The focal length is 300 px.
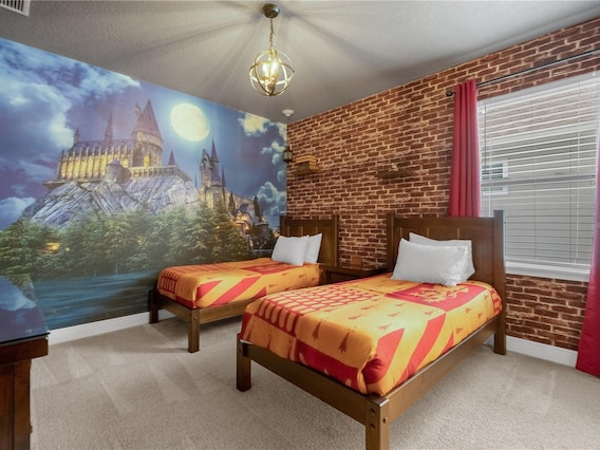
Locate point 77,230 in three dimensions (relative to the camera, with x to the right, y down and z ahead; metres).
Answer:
(-2.45, 0.06, 3.21)

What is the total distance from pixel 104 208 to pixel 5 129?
111 centimetres

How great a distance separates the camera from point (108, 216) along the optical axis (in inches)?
135

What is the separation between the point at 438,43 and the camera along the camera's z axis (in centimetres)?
298

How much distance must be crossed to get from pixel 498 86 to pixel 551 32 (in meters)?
0.54

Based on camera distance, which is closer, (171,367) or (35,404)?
(35,404)

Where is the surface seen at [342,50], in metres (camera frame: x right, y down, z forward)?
(0.42, -1.74, 3.04)

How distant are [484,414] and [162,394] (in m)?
2.21

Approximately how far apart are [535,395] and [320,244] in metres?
2.92

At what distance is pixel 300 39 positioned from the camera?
9.33ft

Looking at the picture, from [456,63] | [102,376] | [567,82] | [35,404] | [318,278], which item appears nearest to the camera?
[35,404]

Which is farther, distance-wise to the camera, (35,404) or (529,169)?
(529,169)

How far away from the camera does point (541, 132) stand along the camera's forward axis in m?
3.02

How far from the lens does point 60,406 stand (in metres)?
1.99

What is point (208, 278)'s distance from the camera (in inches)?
123

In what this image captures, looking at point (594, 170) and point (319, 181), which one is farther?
point (319, 181)

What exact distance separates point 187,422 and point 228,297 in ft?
4.67

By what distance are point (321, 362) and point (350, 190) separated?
310cm

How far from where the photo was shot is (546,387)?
2.39 metres

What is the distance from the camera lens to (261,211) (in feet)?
16.4

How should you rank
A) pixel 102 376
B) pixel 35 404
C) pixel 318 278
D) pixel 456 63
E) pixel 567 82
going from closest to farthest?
pixel 35 404 → pixel 102 376 → pixel 567 82 → pixel 456 63 → pixel 318 278

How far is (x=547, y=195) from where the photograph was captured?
297cm

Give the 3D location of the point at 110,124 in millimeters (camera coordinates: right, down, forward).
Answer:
(-2227, -1180, 3441)
